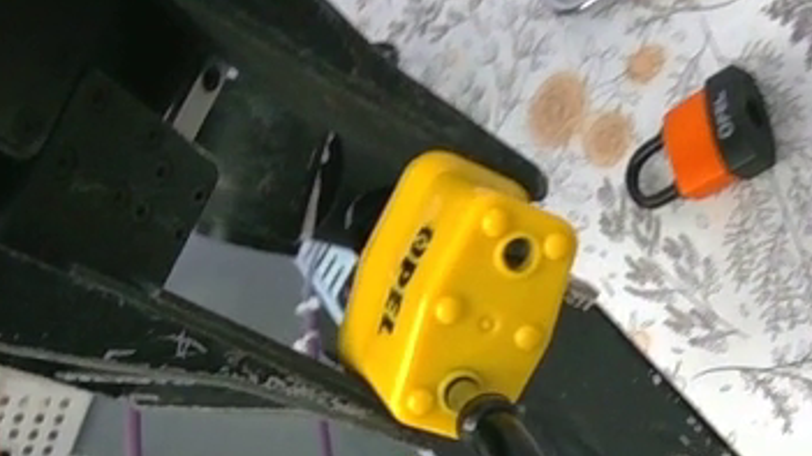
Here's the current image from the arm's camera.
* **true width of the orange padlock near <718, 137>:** 0.04 m
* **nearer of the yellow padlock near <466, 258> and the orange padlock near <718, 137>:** the yellow padlock
